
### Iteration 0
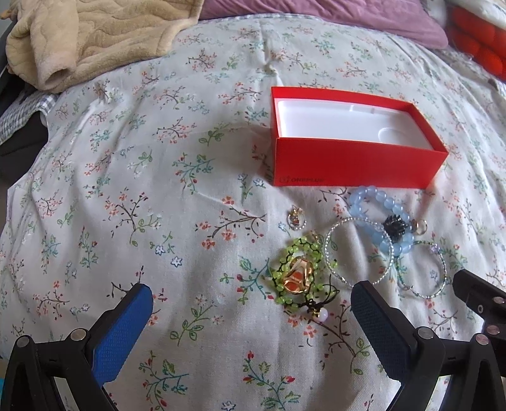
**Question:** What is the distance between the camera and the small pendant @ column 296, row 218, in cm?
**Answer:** Approximately 20.3 cm

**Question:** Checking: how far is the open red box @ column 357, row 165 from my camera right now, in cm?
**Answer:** Approximately 19.1 cm

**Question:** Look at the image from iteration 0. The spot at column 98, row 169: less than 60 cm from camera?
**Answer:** Yes


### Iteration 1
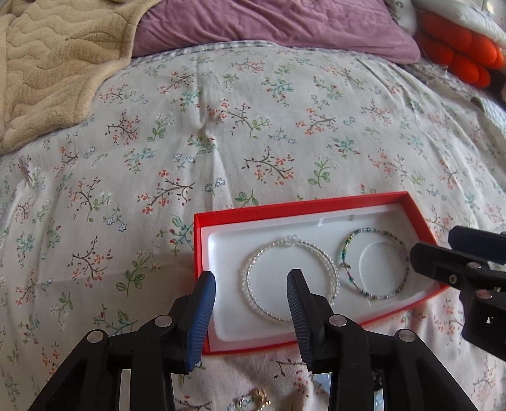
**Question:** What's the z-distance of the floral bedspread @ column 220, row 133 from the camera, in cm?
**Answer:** Approximately 27.5 cm


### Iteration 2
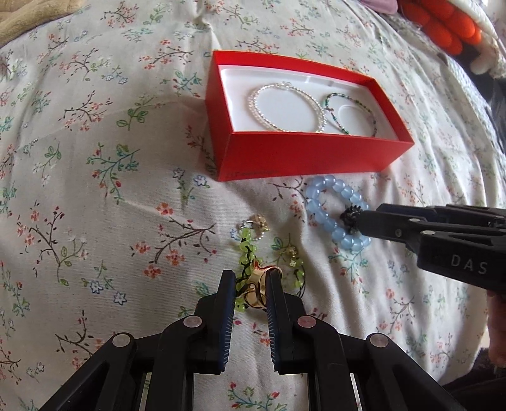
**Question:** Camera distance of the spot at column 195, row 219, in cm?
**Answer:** Approximately 16.2 cm


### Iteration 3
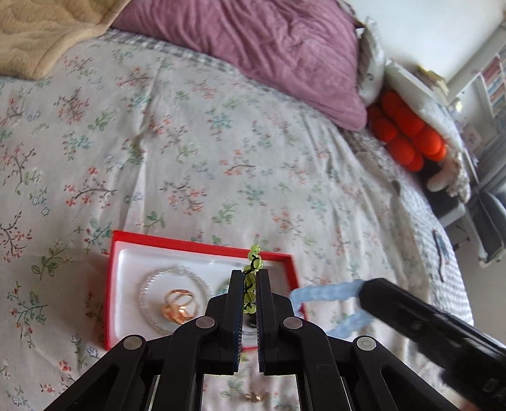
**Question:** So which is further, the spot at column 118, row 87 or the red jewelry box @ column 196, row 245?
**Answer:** The spot at column 118, row 87

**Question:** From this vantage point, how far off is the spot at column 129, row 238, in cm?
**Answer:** Approximately 16.7 cm

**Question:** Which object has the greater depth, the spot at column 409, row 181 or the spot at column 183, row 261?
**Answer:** The spot at column 409, row 181

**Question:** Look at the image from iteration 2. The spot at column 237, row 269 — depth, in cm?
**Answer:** Approximately 15.8 cm

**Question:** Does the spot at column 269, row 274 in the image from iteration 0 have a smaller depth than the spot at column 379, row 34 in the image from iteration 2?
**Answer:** Yes

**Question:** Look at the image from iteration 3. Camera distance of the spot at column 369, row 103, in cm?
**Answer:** Approximately 72.1 cm

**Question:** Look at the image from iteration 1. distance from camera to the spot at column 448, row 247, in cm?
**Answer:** Approximately 19.1 cm

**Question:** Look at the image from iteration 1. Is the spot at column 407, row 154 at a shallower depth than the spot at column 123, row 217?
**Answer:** No

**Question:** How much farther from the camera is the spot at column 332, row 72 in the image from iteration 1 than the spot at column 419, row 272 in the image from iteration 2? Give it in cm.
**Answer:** 13.5 cm

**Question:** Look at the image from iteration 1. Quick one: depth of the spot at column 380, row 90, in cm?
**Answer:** Approximately 32.2 cm

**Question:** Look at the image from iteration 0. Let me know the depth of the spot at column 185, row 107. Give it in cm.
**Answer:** Approximately 29.5 cm

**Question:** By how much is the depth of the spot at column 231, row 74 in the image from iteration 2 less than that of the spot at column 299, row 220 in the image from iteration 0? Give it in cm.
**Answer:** 3.3 cm

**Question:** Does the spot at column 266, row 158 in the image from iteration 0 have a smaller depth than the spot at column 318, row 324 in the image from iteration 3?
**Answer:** Yes

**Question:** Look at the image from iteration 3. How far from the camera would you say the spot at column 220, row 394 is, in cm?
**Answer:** Approximately 17.4 cm

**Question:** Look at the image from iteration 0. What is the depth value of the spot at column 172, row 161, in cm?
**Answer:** Approximately 24.2 cm

